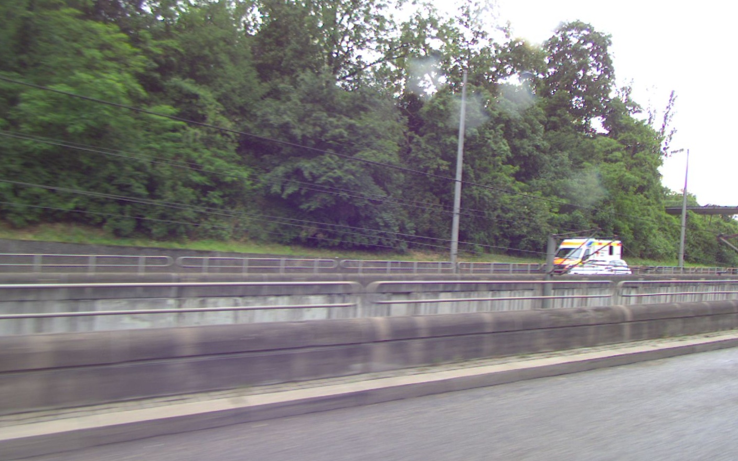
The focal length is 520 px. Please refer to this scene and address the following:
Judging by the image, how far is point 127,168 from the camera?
826 inches

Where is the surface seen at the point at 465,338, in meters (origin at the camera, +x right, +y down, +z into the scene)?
(1.28, 1.38, 6.84)

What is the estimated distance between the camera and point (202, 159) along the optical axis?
80.3ft

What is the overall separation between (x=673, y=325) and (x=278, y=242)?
19211mm

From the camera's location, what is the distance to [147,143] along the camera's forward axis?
22254 millimetres

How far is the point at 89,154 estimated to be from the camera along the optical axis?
2188 cm

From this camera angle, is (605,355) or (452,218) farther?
(452,218)

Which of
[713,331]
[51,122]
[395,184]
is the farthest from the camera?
[395,184]

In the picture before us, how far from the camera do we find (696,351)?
9.02 meters

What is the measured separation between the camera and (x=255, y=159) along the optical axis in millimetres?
29264

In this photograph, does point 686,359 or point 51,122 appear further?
point 51,122

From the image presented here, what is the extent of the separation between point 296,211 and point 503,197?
15380 mm

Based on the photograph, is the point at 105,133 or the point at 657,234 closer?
the point at 105,133

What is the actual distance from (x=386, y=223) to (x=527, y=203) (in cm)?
1283

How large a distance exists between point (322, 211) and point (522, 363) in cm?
2152

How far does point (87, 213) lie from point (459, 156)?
67.8 ft

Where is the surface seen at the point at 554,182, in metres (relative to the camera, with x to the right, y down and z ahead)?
(14.37, -3.54, 41.05)

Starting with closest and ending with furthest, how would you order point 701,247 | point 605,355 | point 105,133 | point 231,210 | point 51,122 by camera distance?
point 605,355, point 51,122, point 105,133, point 231,210, point 701,247

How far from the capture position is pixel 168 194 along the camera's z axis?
71.7 feet

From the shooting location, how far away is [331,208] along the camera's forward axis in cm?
2850

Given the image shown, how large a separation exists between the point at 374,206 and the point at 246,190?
7357mm

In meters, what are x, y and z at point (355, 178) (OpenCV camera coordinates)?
(-0.72, -2.48, 26.06)

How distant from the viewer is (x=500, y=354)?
7067 millimetres
